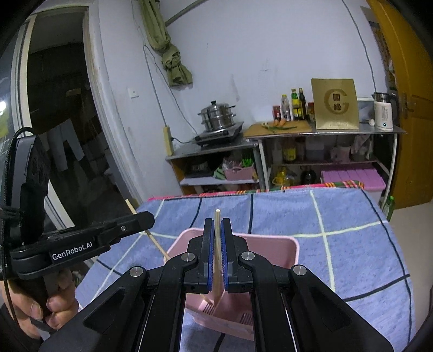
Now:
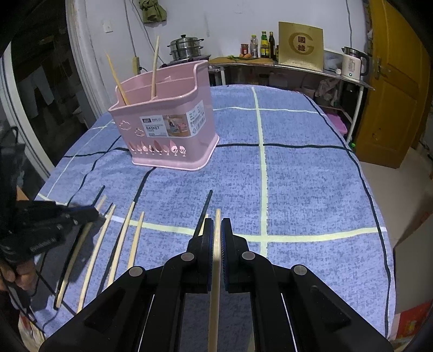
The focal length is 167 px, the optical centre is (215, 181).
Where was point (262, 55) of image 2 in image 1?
[295, 117]
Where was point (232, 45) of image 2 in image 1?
[263, 108]
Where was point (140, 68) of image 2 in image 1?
[172, 138]
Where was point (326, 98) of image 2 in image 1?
[362, 152]
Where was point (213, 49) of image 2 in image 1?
[244, 115]
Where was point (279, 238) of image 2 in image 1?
out of view
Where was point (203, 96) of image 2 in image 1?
hidden
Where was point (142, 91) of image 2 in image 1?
hidden
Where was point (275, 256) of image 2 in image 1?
out of view
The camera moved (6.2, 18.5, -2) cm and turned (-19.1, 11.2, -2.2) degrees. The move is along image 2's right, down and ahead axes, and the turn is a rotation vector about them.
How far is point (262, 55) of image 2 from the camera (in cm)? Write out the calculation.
Match in image 1: (295, 117)
Lens distortion: too large to triangulate
Depth ≈ 106.1 cm
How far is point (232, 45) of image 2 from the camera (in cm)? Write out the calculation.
Match in image 1: (263, 108)
Lens distortion: too large to triangulate
Depth ≈ 109.3 cm
